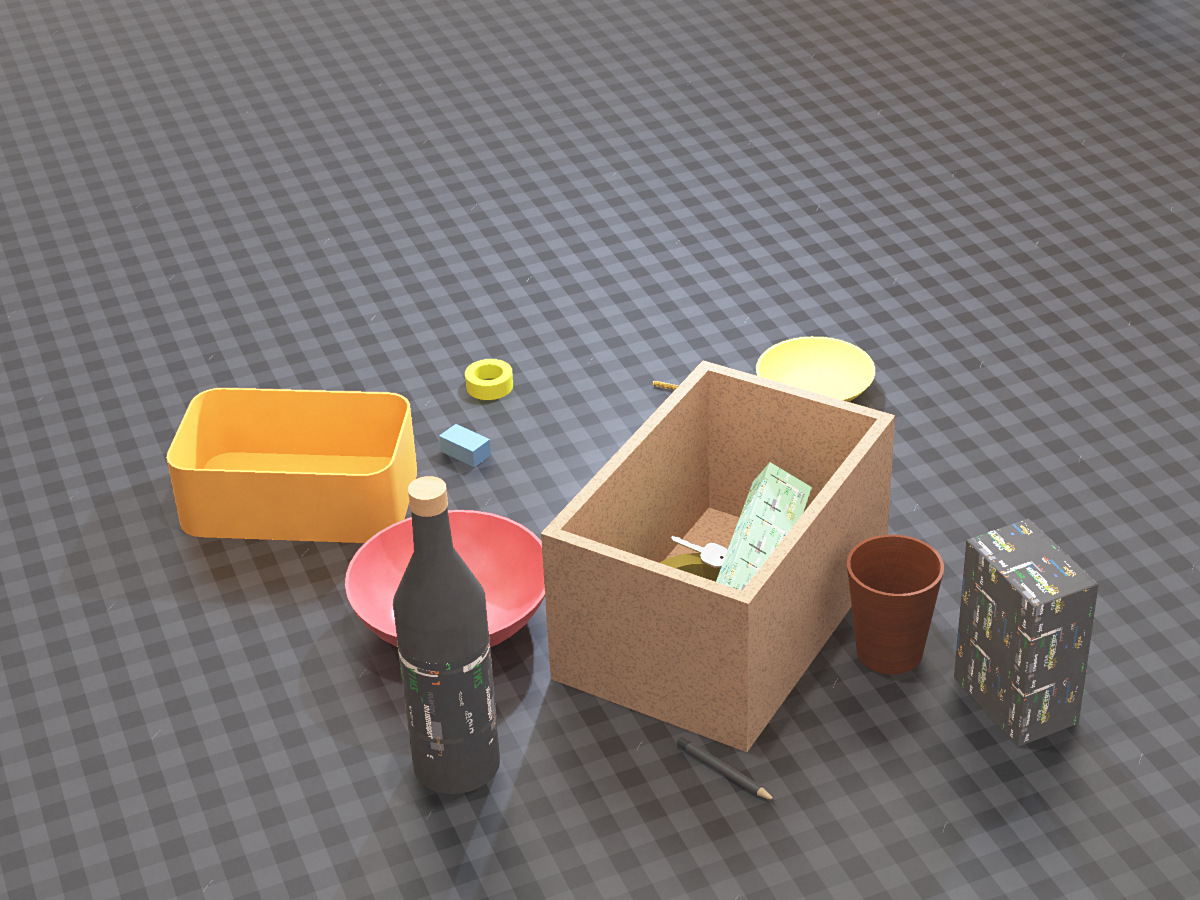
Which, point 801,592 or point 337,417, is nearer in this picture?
point 801,592

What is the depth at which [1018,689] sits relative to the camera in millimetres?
1731

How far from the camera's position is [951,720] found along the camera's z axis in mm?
1791

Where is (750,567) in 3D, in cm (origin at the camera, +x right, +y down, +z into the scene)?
(13.5, 10.5, 182.4)

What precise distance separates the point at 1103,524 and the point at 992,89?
953 mm

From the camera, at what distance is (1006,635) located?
1723 mm

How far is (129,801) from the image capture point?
1.747m

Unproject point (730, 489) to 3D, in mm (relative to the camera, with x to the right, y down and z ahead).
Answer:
(129, 39, 2015)

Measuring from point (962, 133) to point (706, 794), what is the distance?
4.072 ft

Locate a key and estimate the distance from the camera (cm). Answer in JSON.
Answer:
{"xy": [707, 552], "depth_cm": 189.9}

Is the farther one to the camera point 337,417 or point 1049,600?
point 337,417

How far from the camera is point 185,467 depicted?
2065 mm

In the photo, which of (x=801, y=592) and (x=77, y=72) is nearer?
(x=801, y=592)

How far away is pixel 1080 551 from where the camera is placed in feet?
6.471

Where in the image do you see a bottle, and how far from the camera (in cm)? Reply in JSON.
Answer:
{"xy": [444, 654], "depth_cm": 164.6}

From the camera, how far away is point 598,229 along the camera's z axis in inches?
98.59

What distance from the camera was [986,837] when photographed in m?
1.679

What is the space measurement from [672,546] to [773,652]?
0.257 metres

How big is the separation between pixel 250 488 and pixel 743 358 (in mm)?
587
